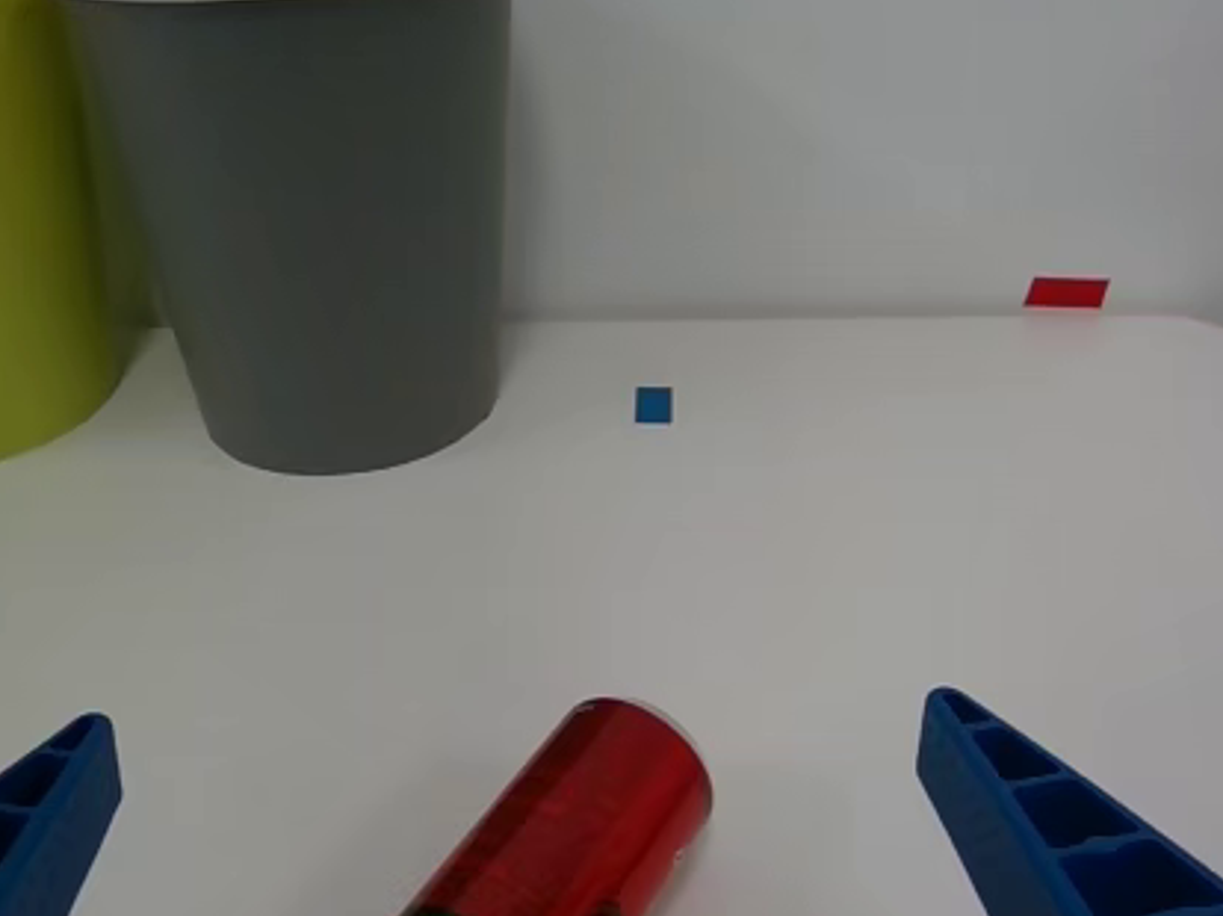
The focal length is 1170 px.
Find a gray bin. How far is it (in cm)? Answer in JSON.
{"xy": [317, 178], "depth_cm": 47.1}
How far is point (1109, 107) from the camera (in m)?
0.62
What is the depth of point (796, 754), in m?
0.39
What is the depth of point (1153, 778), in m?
0.38
